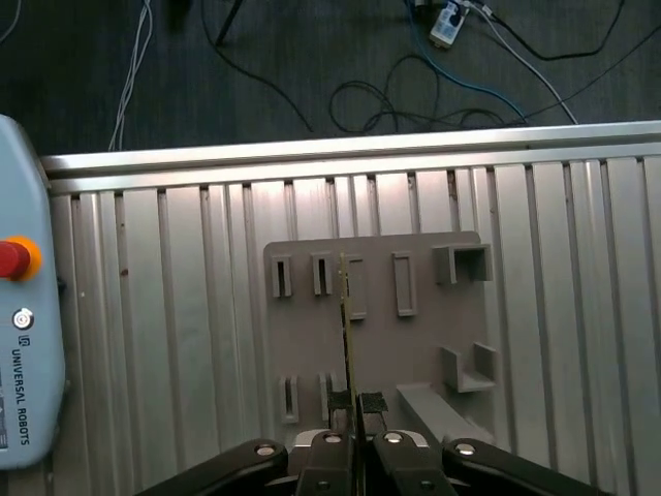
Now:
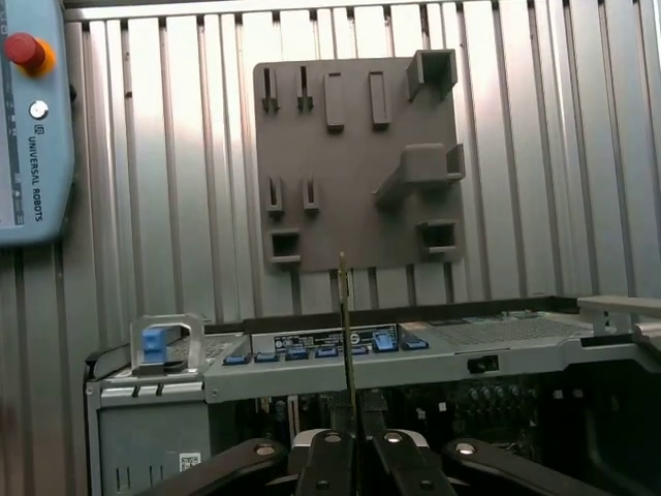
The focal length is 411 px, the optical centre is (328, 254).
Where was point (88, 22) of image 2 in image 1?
[78, 193]
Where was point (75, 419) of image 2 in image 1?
out of view
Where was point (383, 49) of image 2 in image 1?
[407, 216]
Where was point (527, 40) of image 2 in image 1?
[562, 205]
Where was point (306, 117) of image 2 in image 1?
[323, 304]
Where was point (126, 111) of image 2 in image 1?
[122, 291]
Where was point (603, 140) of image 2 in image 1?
[642, 315]
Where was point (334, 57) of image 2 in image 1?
[354, 234]
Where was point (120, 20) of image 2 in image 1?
[114, 191]
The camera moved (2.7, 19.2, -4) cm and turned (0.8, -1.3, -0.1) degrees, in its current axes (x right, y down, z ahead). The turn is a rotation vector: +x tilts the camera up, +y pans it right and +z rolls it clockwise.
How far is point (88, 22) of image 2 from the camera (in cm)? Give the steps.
Match in image 1: (78, 193)
Lens distortion: small
With the camera's turn undone = (78, 193) rotated by (-0.8, 1.3, 0.1) degrees = (91, 199)
Parallax in y = 199 - 22 = 177 px
Pixels from centre = 199 - 254 = -55 px
Depth = (focal length · move down - pixels from centre · move ahead) / parallax = (411 · 19.2 - (-55) · (-4)) / 177 = (7891.2 - 220) / 177 = 7671.2 / 177 = 43.3 cm
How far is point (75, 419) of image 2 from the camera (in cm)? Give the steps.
Match in image 1: out of view, so can't triangulate
Depth by eye ≈ 39.9 cm
